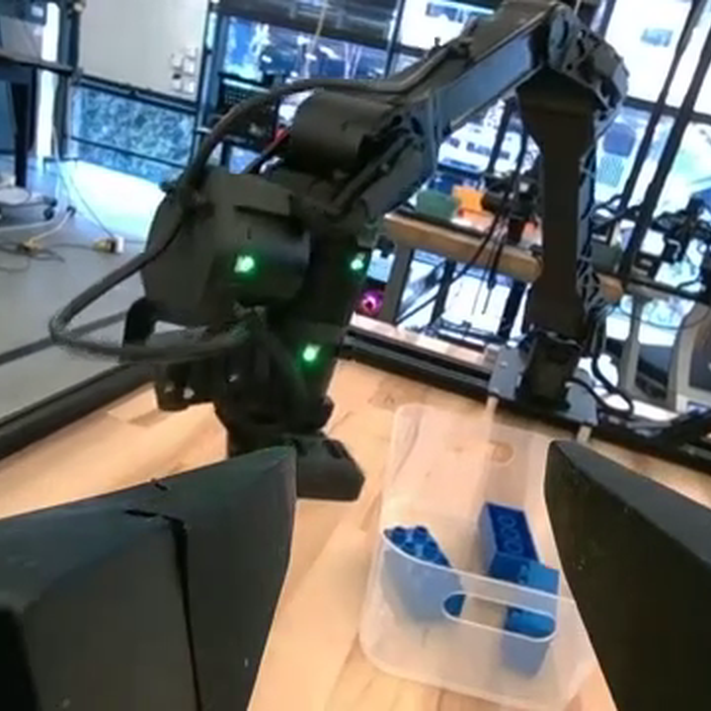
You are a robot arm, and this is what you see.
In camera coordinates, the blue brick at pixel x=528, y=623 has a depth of 33 centimeters.
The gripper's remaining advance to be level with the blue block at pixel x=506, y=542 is 28 centimeters.
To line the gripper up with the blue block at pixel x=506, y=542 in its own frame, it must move 22 centimeters down.
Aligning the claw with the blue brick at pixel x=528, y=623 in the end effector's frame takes 8 centimeters to the right and 18 centimeters down.
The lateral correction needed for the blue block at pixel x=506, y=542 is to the right.
